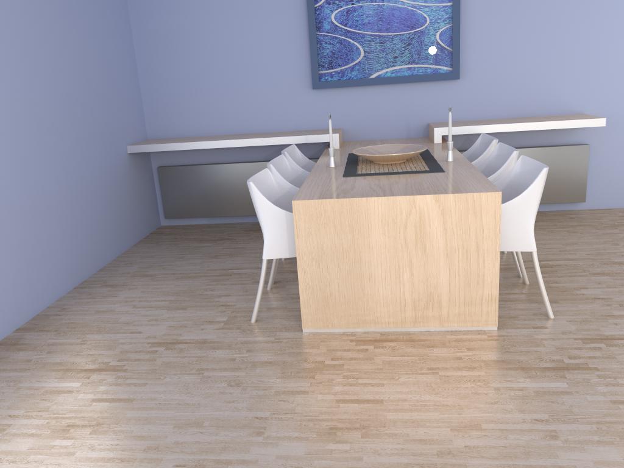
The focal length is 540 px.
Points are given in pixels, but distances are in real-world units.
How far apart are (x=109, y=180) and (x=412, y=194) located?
2725mm

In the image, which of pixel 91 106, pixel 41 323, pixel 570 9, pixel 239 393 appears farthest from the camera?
pixel 570 9

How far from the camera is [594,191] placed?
15.6 feet

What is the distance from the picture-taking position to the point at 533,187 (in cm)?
268

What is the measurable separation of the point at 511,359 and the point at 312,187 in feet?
4.34

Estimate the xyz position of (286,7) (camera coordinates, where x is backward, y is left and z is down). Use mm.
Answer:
(-4613, 216, -1938)

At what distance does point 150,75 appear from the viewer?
4.91 metres

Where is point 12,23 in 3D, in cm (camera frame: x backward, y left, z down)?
(-323, 179, -126)

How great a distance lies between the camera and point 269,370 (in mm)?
2517

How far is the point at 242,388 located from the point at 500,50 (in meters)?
3.61

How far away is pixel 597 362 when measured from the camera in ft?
7.85

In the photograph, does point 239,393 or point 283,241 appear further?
point 283,241

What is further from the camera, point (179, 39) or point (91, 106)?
point (179, 39)

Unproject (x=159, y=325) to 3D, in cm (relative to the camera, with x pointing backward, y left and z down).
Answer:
(-308, 87, 52)

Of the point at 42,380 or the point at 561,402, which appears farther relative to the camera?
the point at 42,380

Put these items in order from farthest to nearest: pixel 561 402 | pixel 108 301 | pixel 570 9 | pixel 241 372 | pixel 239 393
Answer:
pixel 570 9, pixel 108 301, pixel 241 372, pixel 239 393, pixel 561 402

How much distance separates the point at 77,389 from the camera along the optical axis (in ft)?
8.12

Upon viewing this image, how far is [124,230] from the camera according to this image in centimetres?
455

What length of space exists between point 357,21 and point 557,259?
2487mm

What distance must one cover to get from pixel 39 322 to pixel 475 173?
269 cm

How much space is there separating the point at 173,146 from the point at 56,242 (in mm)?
1384

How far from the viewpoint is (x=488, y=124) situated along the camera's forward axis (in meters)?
4.33

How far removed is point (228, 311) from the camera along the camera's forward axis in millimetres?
3200
